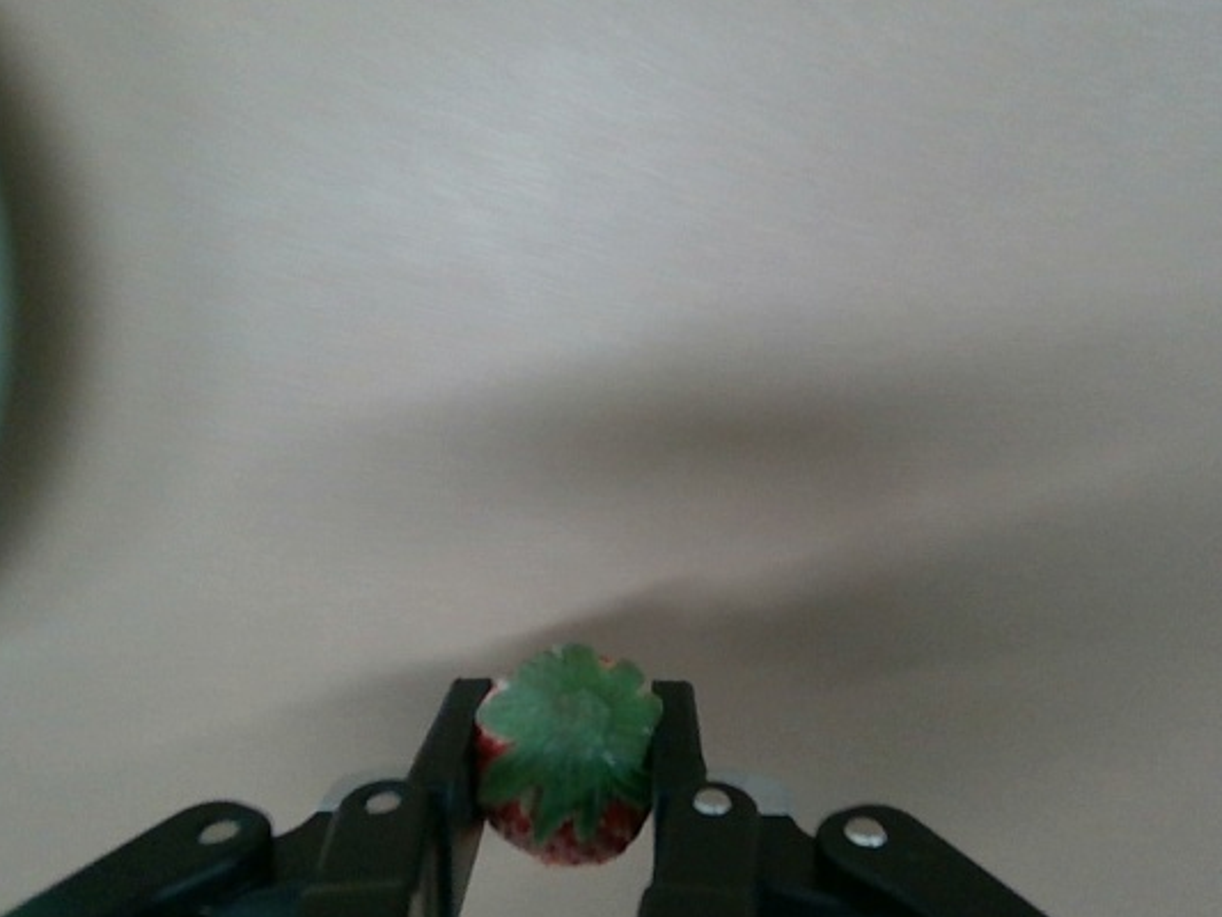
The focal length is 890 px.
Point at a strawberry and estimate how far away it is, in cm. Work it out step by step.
Pixel: (565, 766)
Endpoints: (551, 864), (577, 645)
Apparent size = √((577 - 551)² + (864 - 645)²) = 221 px
True size ≈ 3.3 cm
Distance = focal length · true size / apparent size = 890 · 3.3 / 221 = 13.3 cm
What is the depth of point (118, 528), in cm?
19.6
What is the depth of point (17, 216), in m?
0.188
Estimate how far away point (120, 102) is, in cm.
18.6
